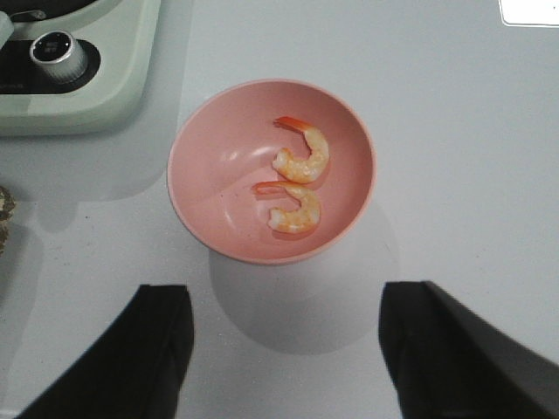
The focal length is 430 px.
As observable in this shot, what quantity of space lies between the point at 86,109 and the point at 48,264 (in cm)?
11.7

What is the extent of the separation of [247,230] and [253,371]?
0.094 m

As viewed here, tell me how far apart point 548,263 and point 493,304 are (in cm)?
5.0

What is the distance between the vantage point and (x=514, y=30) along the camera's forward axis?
38.9cm

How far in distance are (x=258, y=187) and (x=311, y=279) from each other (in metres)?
0.078

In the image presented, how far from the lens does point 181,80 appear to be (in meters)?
0.386

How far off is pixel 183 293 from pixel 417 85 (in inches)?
12.73

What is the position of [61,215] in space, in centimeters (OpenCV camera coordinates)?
(-16.8, 1.2, 33.7)

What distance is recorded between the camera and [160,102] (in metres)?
0.377

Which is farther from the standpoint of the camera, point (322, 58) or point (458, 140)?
point (322, 58)

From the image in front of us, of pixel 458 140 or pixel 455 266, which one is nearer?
pixel 455 266

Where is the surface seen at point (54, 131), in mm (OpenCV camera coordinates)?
(-169, -52, 330)

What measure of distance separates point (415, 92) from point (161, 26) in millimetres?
245

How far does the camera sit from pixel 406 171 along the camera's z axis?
1.100 feet

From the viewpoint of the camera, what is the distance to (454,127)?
34.9 centimetres

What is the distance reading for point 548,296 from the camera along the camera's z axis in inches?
11.41

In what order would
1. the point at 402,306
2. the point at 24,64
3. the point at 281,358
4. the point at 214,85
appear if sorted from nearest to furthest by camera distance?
the point at 402,306 → the point at 281,358 → the point at 24,64 → the point at 214,85

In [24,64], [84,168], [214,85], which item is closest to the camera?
[24,64]

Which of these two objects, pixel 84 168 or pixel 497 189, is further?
pixel 84 168

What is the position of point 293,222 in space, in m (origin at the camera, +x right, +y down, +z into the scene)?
(0.012, 0.016, 0.305)

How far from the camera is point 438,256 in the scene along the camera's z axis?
0.306 meters

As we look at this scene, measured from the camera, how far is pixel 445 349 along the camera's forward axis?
8.8cm

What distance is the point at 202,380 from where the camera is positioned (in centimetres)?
28.0
